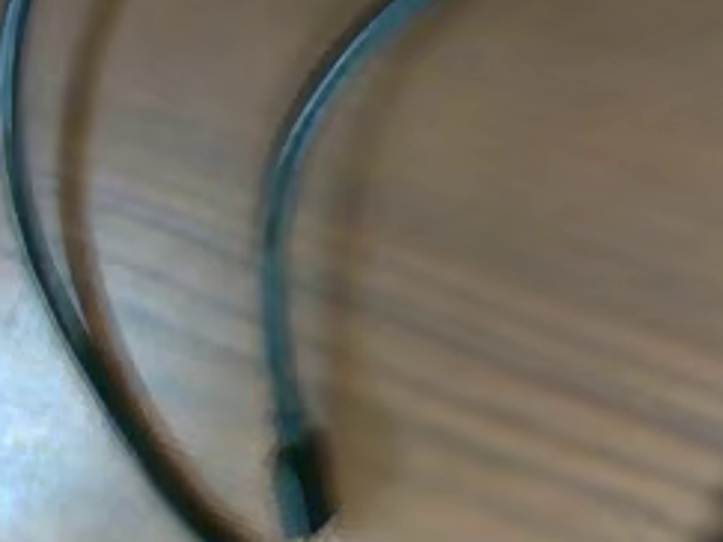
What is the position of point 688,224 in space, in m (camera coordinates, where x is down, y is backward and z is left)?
(-0.009, -0.181, -0.064)

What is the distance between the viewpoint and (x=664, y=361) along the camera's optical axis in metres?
0.186

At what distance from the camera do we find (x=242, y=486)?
0.235 m

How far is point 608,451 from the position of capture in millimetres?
194

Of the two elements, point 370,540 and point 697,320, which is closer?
point 697,320

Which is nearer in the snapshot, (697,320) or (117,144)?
(697,320)

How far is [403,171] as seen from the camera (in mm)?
207

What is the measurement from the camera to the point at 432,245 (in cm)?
20.6

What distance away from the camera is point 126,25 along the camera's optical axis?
0.760 feet

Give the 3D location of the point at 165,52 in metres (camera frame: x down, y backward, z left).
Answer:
(-0.048, -0.228, 0.041)

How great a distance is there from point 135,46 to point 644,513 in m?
0.151

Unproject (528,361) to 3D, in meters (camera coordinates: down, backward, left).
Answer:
(0.019, -0.199, -0.035)

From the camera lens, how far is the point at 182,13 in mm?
225

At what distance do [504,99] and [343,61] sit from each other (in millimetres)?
35

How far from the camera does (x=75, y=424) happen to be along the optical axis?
0.254 m

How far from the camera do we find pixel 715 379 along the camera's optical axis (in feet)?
0.598

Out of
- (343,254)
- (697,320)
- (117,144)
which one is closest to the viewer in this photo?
(697,320)

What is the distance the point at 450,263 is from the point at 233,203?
2.05 inches

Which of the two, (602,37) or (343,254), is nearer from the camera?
(602,37)

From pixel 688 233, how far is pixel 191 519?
13.7 centimetres

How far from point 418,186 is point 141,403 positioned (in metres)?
0.089

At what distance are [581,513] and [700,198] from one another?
7.1 centimetres

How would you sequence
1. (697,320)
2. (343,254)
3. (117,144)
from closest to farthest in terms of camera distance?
(697,320) < (343,254) < (117,144)
